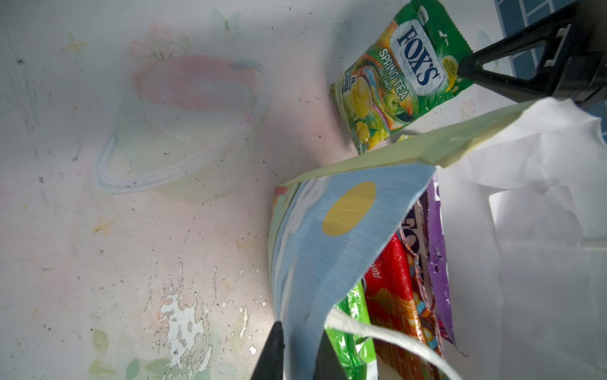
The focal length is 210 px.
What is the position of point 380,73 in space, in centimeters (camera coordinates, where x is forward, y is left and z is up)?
(26.6, -10.5, 15.2)

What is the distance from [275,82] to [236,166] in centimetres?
14.0

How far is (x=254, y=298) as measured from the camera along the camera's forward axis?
319mm

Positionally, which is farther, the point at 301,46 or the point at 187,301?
the point at 301,46

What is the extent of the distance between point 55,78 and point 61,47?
3.8cm

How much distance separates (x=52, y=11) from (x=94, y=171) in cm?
19.1

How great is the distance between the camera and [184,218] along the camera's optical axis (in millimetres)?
297

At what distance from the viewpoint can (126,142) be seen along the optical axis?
0.925ft

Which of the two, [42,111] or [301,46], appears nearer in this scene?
[42,111]

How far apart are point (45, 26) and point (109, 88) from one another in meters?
0.093

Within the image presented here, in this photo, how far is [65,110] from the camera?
26.7 centimetres

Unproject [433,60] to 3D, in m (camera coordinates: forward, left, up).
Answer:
(0.227, -0.147, 0.143)

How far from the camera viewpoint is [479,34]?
45.0cm

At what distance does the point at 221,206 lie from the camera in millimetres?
310

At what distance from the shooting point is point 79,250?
0.875 ft

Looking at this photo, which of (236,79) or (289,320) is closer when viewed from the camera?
(289,320)

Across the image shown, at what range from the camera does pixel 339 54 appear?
0.364 metres

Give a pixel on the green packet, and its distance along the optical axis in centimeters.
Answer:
(394, 81), 25.7 centimeters
